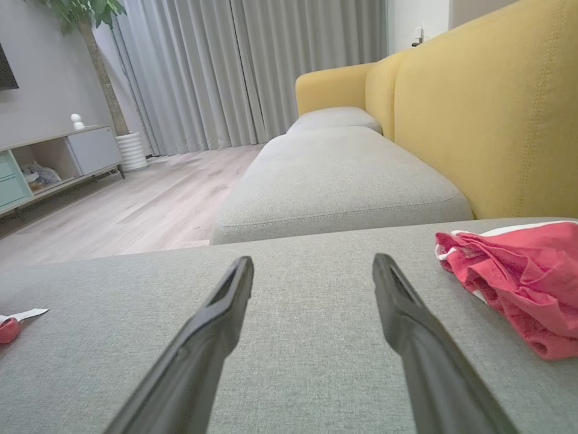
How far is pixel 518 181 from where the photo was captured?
491 millimetres

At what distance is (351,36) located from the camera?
125.74 inches

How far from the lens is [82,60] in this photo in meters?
2.992

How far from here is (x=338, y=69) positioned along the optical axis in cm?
263.7

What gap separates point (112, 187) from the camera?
263.6 cm

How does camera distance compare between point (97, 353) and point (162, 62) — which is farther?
point (162, 62)

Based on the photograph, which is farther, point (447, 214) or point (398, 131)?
point (398, 131)

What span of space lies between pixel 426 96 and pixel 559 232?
809 mm

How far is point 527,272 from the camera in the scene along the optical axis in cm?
17.7

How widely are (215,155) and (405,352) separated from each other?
11.288 ft

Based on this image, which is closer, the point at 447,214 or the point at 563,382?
the point at 563,382

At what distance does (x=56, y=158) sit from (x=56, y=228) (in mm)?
860

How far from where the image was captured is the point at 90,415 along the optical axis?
0.200 metres

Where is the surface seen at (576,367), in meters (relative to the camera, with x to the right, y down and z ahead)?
(0.191, 0.099, 0.170)

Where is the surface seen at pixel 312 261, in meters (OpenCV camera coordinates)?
(0.027, 0.052, 0.342)

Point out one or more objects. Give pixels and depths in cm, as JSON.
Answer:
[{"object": "cabinet", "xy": [7, 175], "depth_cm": 191.3}, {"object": "garment", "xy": [562, 296], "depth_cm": 16.2}, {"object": "yellow backrest", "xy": [532, 114], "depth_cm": 44.8}]

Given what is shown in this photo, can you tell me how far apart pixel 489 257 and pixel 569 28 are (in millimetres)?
422

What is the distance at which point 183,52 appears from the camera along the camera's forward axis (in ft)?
11.341
